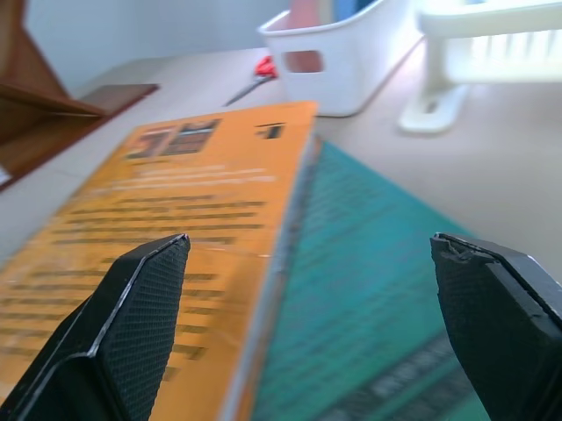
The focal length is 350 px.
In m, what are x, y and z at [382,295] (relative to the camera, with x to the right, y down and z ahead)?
(0.045, 0.036, 0.145)

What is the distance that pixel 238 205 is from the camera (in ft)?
0.60

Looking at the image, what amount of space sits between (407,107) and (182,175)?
0.19 metres

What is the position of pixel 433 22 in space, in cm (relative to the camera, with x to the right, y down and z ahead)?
(10.2, -12.2, 22.2)

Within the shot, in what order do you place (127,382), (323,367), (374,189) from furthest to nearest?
(374,189)
(323,367)
(127,382)

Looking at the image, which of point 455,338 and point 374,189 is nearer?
point 455,338

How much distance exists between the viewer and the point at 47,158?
0.44 m

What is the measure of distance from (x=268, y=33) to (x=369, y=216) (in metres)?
0.17

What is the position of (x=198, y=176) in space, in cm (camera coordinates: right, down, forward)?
(-4.8, -2.1, 21.5)

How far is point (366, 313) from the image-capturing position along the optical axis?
0.14 meters

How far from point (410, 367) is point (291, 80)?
0.791ft

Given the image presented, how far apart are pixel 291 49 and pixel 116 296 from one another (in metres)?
0.26

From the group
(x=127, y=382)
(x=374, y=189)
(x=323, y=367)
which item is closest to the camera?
(x=127, y=382)

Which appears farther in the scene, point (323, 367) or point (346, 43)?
point (346, 43)

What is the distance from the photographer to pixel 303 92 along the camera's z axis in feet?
0.97

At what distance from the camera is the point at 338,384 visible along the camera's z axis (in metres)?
0.12

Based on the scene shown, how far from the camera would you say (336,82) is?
27.3 cm

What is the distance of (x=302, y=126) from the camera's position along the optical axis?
0.750ft

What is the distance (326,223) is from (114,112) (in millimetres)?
436

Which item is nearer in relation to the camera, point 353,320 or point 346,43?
point 353,320

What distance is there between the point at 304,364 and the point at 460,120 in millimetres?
218

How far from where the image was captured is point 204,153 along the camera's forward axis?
0.24 meters

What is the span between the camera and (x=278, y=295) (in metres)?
0.16
